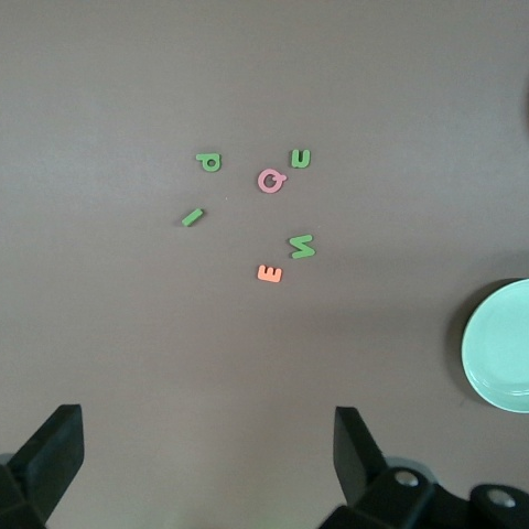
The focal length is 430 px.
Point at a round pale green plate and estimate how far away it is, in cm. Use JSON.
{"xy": [524, 335], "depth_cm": 61.9}
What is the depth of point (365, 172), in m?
0.59
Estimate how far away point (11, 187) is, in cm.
60.3
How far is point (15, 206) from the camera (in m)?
0.61
